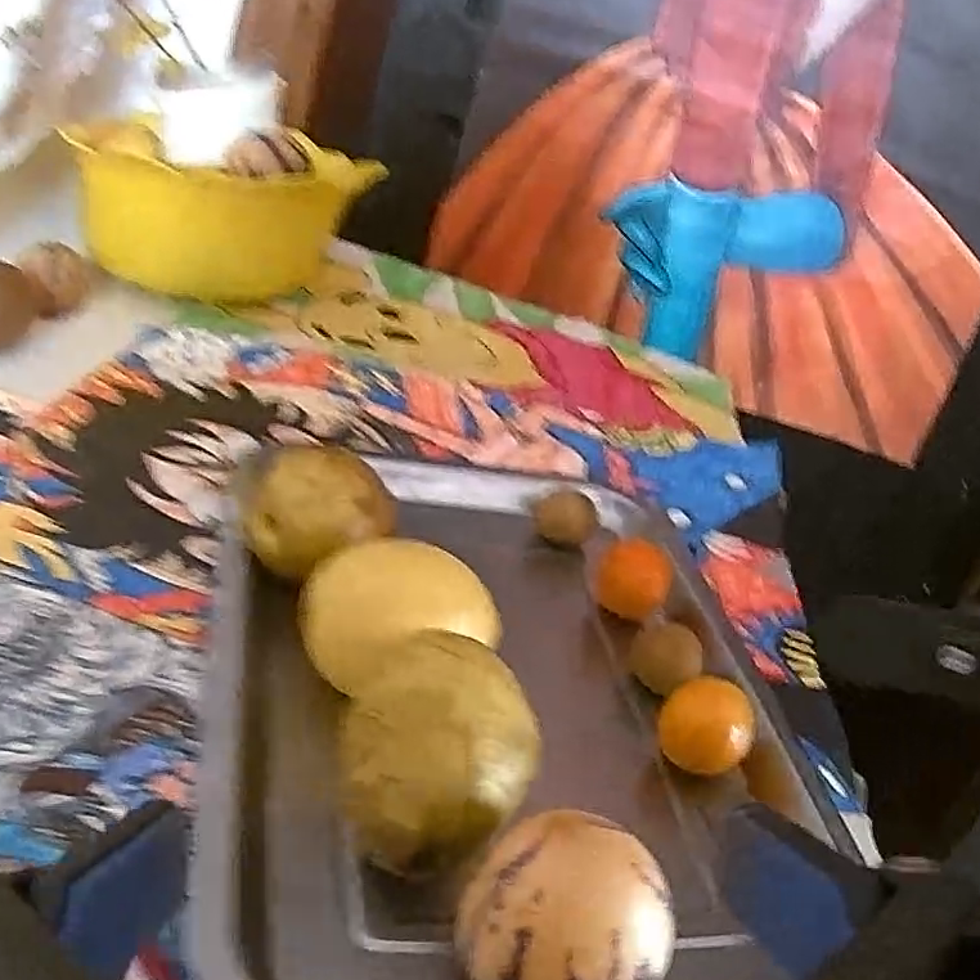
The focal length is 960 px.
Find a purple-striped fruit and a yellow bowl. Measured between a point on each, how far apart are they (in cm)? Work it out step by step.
Purple-striped fruit: at (563, 933), depth ≈ 20.2 cm
Yellow bowl: at (203, 232), depth ≈ 52.8 cm
Offset across the image ≈ 33.5 cm
Depth offset = 52.8 - 20.2 = 32.6 cm
Straight-line distance = √(offset across the image² + depth offset²) = √(33.5² + 32.6²) = 46.7 cm
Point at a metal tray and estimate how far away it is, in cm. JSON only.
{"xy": [219, 720], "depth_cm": 27.0}
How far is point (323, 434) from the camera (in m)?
0.475
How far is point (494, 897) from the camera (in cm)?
21.1
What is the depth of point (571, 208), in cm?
89.7
